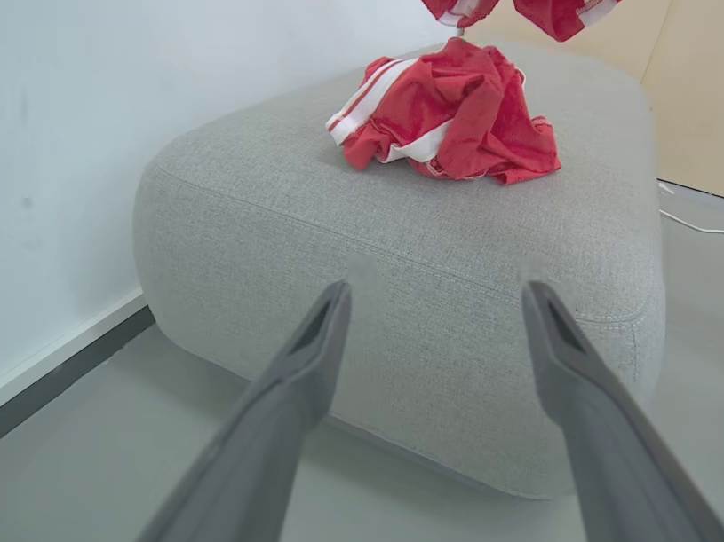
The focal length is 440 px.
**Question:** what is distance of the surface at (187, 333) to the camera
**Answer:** 20.4 inches.

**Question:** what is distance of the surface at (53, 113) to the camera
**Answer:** 20.0 inches.

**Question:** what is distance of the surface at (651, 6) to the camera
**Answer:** 44.7 inches.

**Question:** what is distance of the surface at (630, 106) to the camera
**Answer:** 27.7 inches.

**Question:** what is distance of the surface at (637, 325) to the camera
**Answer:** 12.9 inches.

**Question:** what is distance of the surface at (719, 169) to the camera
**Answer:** 47.6 inches.

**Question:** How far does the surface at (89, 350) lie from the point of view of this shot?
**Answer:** 25.3 inches.

